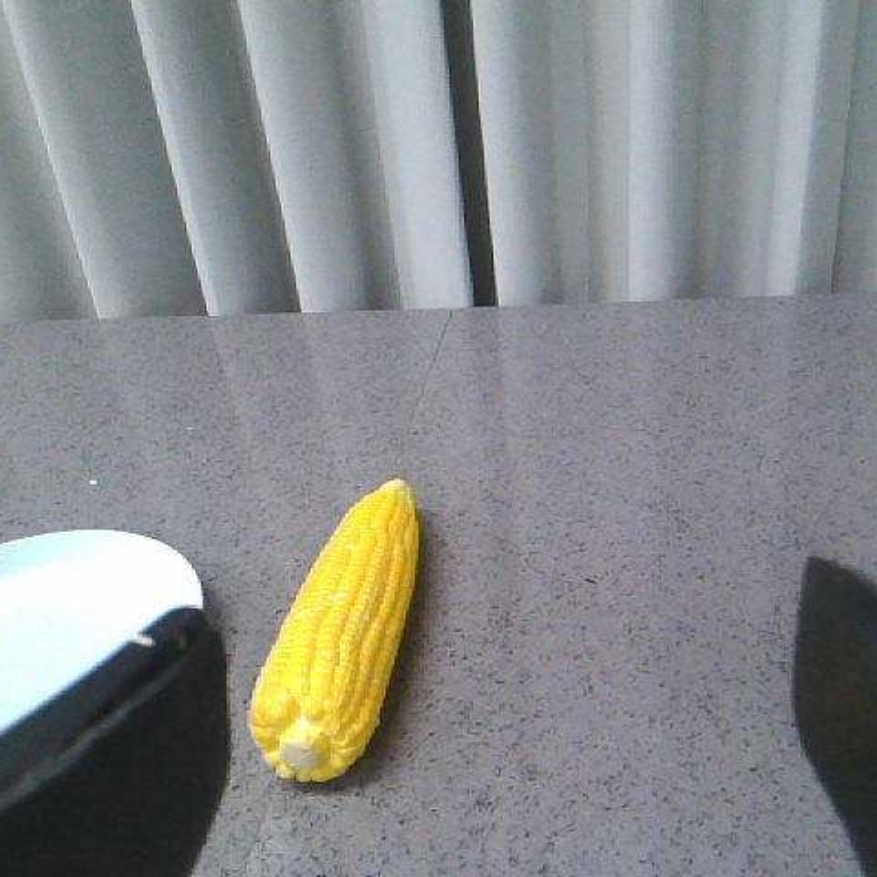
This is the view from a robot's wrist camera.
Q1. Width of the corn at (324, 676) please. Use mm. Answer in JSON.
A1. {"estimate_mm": 48}

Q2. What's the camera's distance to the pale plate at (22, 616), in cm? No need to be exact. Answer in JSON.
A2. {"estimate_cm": 46}

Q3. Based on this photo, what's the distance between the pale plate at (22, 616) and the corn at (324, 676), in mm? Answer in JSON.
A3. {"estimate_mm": 207}

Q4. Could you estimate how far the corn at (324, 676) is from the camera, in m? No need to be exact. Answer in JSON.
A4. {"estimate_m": 0.35}

